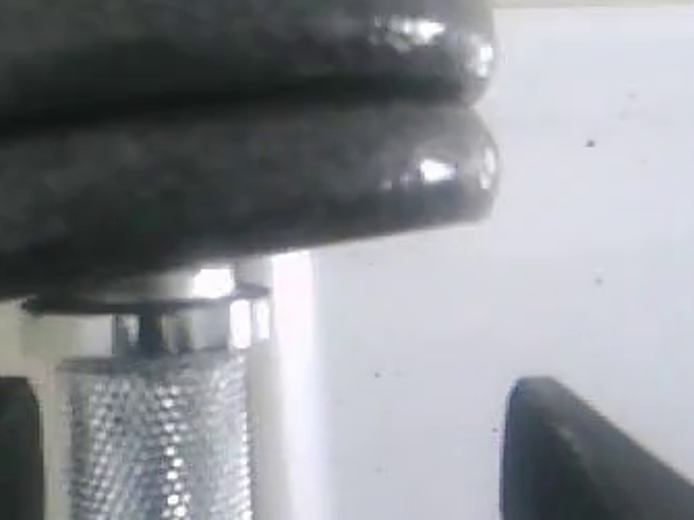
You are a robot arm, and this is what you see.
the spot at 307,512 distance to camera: 20.5 centimeters.
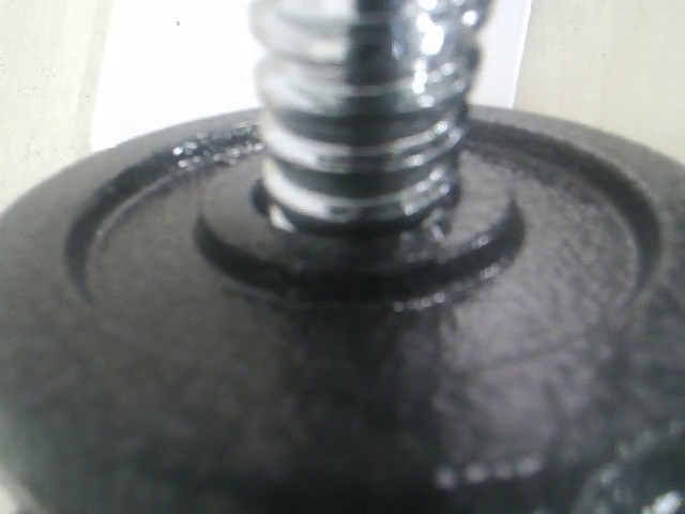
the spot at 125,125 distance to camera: 28.0 centimeters.
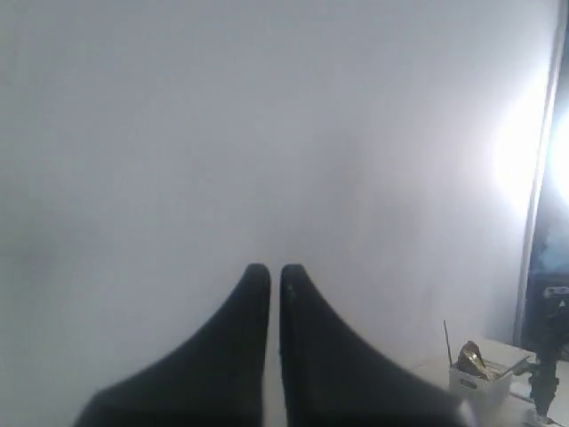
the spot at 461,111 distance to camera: 154.4 centimeters.
